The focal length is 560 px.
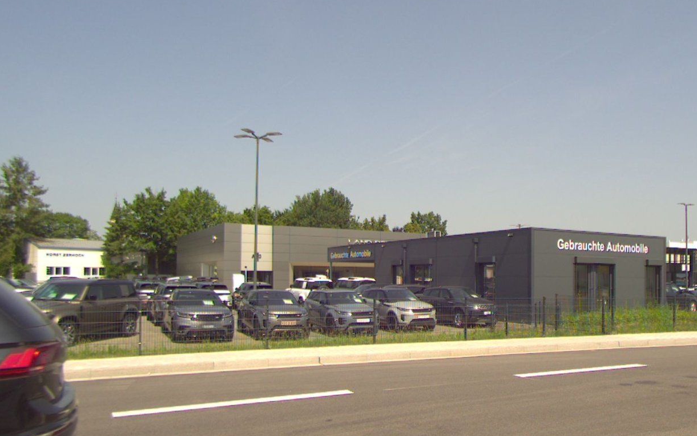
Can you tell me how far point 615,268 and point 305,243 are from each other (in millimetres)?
32023

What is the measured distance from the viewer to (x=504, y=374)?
8.53 m

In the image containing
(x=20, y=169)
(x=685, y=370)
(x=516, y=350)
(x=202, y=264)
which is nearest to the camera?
(x=685, y=370)

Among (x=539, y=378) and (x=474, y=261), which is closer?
(x=539, y=378)

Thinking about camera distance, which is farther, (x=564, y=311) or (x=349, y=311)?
(x=564, y=311)

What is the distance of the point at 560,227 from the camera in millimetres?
25088

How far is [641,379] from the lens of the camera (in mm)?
7825

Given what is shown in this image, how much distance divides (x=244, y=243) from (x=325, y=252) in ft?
35.2

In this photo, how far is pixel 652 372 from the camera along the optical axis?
8506 mm

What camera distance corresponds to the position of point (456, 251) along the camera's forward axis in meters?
28.9

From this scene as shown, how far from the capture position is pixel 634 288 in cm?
2728

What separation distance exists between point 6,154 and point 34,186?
530 centimetres

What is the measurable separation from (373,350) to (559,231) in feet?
54.7

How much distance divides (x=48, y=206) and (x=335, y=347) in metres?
83.0

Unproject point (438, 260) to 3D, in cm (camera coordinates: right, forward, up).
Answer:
(496, 3024, -222)

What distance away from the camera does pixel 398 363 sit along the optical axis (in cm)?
995

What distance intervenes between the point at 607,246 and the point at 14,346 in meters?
27.5

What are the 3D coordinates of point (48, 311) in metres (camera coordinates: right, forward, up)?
(-1.85, 3.63, -0.56)

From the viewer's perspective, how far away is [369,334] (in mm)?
13274

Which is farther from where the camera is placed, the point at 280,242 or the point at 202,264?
the point at 202,264

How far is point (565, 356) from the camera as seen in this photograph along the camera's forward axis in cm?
1073

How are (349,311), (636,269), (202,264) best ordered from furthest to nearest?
(202,264), (636,269), (349,311)

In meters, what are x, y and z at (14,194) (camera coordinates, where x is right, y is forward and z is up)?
(-45.99, 82.81, 2.87)
